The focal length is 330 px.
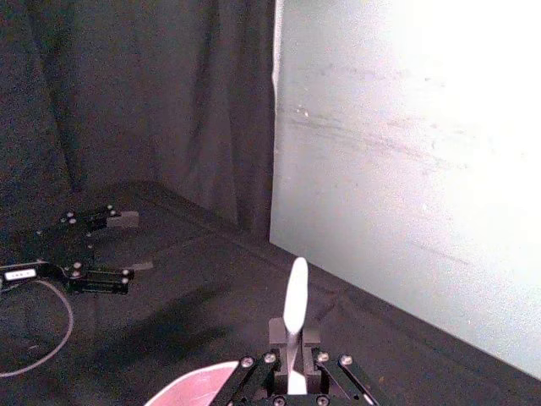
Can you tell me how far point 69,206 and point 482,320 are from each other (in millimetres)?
868

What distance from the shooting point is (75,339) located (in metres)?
0.362

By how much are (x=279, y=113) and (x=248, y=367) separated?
806 millimetres

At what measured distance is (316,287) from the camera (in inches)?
18.65

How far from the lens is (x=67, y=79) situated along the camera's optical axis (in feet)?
2.118

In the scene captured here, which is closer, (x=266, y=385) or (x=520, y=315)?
(x=266, y=385)

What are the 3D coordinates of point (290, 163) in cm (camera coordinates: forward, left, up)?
(88.9, -5.5, 10.7)

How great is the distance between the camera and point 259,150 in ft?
2.851

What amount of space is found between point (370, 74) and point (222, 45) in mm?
343

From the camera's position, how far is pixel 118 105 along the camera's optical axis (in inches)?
28.40

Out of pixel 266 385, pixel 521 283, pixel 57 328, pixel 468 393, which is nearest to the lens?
pixel 266 385

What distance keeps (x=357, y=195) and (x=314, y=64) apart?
12.55 inches

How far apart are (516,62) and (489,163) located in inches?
6.55

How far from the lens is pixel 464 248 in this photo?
0.652 metres

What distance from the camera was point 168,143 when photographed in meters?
0.815

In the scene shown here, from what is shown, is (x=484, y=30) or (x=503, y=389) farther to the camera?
(x=484, y=30)

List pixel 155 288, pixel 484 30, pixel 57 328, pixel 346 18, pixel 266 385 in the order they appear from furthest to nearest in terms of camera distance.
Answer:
1. pixel 346 18
2. pixel 484 30
3. pixel 155 288
4. pixel 57 328
5. pixel 266 385

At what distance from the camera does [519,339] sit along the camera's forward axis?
63.1cm

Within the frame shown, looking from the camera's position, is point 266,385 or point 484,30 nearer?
point 266,385

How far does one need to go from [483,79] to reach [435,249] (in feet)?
1.087

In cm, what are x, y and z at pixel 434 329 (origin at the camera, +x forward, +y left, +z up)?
(40.7, -20.3, -15.5)

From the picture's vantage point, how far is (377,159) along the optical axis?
28.52 inches

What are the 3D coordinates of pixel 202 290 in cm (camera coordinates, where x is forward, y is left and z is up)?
(45.8, 9.3, -12.0)
